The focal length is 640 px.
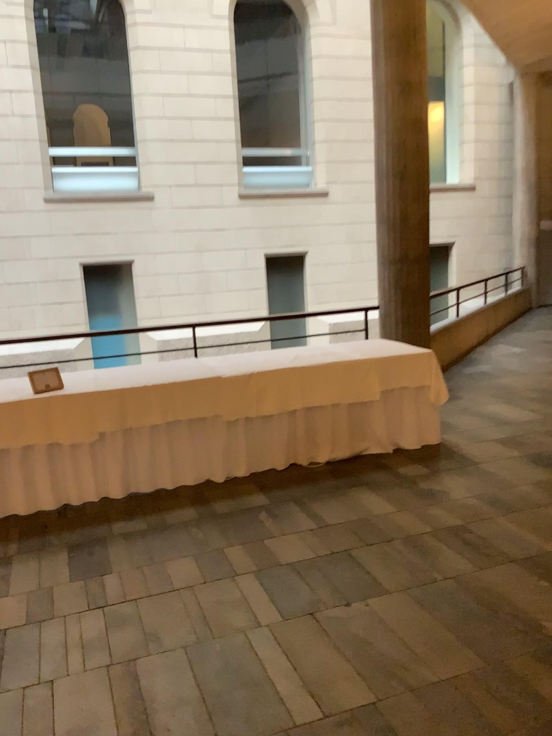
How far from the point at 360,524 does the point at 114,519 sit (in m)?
1.48

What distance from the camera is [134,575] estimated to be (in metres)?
3.16

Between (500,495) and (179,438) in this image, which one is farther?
(179,438)

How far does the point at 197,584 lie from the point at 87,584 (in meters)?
0.55

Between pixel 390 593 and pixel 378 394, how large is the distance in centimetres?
206

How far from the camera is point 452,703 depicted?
7.05ft

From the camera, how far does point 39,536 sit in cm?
367

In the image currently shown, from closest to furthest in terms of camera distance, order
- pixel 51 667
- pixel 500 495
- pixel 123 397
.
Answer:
1. pixel 51 667
2. pixel 500 495
3. pixel 123 397

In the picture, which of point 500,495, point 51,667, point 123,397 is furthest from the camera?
point 123,397

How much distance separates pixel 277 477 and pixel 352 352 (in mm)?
1124

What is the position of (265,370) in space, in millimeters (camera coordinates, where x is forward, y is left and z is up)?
(4434, 72, -17)

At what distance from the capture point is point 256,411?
444 centimetres

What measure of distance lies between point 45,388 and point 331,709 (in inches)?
116

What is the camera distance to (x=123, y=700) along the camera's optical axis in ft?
7.43

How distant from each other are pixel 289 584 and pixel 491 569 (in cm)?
95

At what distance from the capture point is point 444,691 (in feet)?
7.24

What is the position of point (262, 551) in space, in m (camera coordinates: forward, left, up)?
(3.32, 0.07, -0.96)

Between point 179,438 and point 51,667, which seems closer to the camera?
point 51,667

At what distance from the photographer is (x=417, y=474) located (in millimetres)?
4307

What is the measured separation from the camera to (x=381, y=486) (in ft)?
13.6

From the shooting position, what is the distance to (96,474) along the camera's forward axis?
414 cm

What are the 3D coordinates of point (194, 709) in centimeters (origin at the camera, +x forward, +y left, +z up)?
(220, 28, -118)
